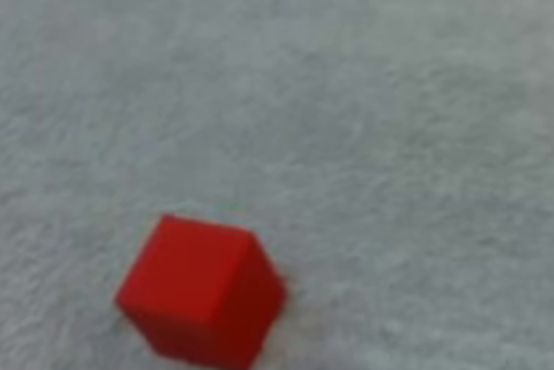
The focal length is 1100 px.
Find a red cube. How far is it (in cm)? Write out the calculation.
Position in the image: (203, 289)
Edges: (137, 258), (268, 326)
Size in pixels = √((268 − 137)² + (326 − 258)²) = 148 px
Actual size ≈ 4.9 cm
Depth = focal length × actual size / size in pixels = 1100 × 4.9 / 148 = 36.4 cm
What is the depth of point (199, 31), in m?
0.49
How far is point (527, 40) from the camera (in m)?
0.44
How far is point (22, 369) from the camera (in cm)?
39.9
